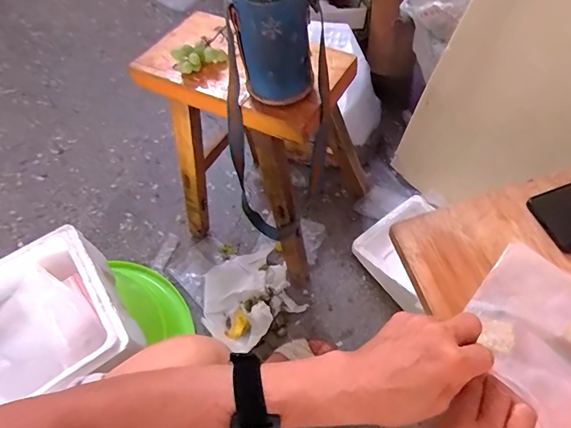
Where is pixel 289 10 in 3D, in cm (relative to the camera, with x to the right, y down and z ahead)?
(0.5, -24.7, 47.5)

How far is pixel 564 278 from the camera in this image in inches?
15.24

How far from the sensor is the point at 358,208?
3.008ft

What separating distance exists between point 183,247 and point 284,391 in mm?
726

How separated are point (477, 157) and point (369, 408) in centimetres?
68.3

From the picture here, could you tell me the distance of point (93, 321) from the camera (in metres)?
0.616

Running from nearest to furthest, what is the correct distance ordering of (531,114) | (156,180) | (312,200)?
(531,114) → (312,200) → (156,180)

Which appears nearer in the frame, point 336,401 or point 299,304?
point 336,401

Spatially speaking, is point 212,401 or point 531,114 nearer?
point 212,401

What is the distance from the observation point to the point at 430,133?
2.843 ft

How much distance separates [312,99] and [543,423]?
0.458m

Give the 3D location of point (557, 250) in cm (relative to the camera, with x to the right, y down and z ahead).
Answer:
(30.3, 4.0, 40.9)

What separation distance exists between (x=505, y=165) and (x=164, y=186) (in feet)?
2.778

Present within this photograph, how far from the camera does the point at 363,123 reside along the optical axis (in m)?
0.944

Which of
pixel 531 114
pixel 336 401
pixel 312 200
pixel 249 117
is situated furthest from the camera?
pixel 312 200

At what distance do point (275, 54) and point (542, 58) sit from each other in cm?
50.8

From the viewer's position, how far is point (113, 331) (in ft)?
1.832

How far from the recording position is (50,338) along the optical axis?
63.7 cm

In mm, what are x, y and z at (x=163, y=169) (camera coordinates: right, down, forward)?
(-337, -124, 1130)

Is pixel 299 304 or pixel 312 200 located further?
pixel 312 200

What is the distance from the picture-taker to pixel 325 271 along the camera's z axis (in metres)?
0.876

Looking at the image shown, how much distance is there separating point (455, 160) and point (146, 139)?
85.0cm

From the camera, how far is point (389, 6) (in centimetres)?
101.6
